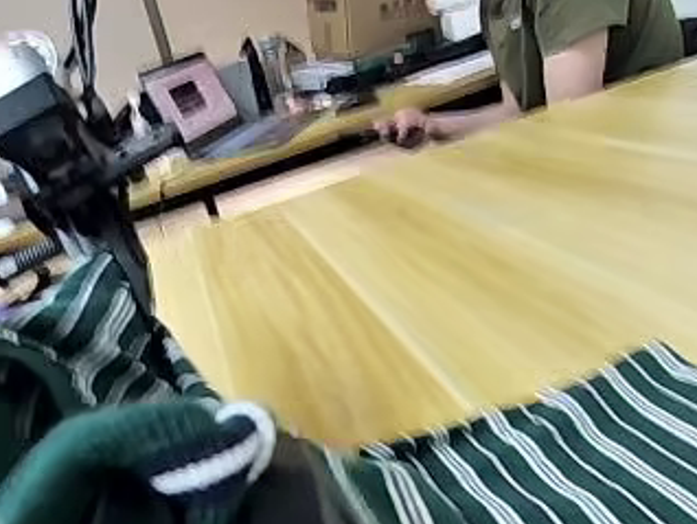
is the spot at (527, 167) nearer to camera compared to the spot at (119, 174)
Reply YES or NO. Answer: NO
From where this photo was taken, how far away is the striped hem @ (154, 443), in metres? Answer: 0.064
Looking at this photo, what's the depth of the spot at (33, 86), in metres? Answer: 0.319
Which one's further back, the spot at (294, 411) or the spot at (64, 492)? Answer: spot at (294, 411)
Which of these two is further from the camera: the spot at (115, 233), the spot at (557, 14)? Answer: spot at (557, 14)
